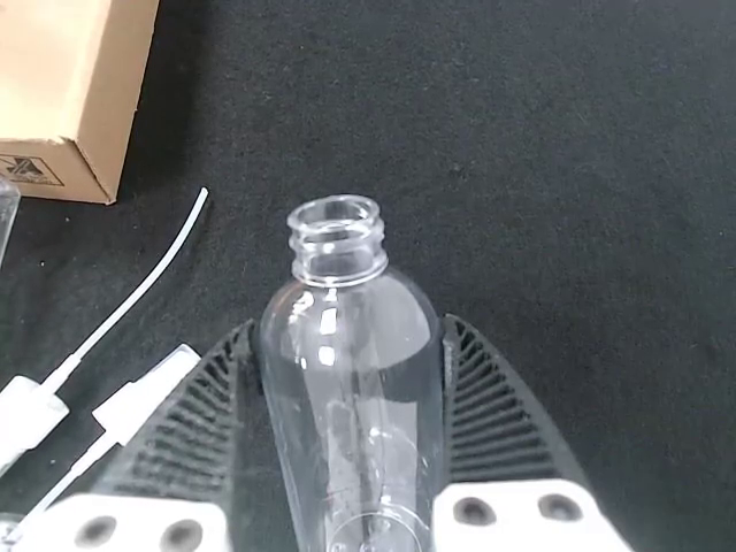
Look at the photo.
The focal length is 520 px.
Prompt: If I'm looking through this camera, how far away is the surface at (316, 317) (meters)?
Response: 0.118 meters

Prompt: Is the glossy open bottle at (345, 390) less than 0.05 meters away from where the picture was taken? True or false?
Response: false

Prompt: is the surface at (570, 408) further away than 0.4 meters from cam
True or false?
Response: false

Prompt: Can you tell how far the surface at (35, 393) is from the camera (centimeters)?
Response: 19.6 centimeters

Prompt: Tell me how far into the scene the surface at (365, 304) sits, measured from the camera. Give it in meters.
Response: 0.118 meters

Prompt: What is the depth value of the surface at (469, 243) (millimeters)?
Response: 252 millimeters

